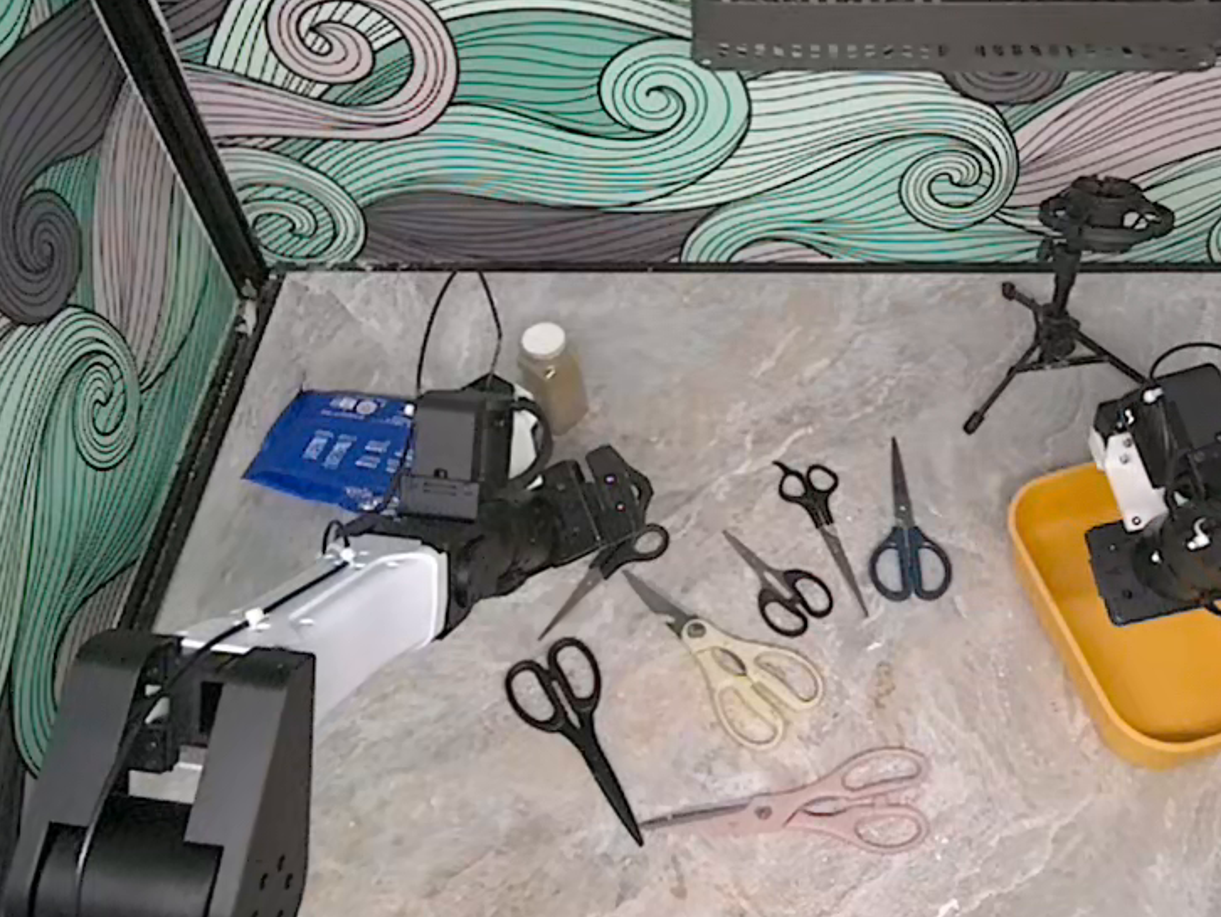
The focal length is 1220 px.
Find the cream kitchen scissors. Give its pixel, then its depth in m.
(749, 685), 0.938 m
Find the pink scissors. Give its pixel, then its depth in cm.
(851, 801), 88.5 cm
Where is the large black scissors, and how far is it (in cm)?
(560, 694), 94.0 cm
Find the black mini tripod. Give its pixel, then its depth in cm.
(1097, 211), 88.6 cm
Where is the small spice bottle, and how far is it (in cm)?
(555, 377), 104.8 cm
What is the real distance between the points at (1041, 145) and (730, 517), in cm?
46.8
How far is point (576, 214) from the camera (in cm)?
123.3
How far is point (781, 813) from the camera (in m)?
0.876
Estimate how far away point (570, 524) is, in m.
0.855
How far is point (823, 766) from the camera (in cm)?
90.8
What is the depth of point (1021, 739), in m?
0.923
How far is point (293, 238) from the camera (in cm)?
125.5
